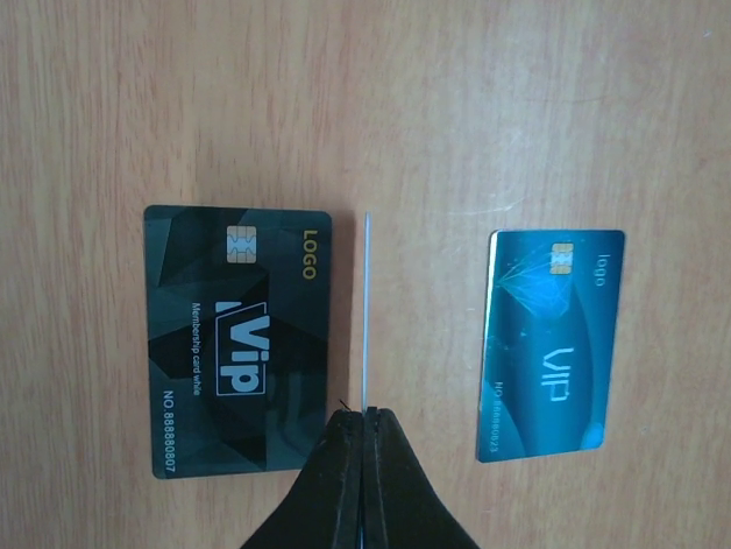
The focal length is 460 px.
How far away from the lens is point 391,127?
0.455 feet

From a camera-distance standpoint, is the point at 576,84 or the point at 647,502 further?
the point at 647,502

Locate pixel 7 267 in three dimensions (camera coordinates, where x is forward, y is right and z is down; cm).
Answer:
(12.1, -9.7, -0.2)

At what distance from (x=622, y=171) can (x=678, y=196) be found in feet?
0.087

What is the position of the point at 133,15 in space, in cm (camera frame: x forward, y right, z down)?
(11.8, -6.1, -6.8)

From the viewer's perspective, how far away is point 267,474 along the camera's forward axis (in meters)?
0.150

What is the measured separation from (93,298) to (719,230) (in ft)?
0.719

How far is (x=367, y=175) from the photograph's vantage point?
0.458 feet

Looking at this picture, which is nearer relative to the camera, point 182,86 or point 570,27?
point 182,86

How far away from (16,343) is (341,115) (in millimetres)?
113

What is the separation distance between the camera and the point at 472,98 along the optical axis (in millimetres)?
143

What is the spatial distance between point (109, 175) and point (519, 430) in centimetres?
15.9

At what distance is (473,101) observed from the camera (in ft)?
0.470

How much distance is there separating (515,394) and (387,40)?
12.6 cm

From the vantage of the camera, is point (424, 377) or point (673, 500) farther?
point (673, 500)

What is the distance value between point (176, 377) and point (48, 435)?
4.0 cm

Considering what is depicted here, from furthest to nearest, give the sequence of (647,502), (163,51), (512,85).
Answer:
1. (647,502)
2. (512,85)
3. (163,51)

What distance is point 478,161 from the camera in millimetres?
147

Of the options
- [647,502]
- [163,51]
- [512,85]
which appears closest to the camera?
[163,51]

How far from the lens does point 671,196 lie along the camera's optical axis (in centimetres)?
16.6

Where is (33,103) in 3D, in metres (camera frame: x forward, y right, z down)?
(0.116, -0.087, -0.045)

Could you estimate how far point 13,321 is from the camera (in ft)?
0.407

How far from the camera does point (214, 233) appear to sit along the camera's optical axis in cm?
13.2
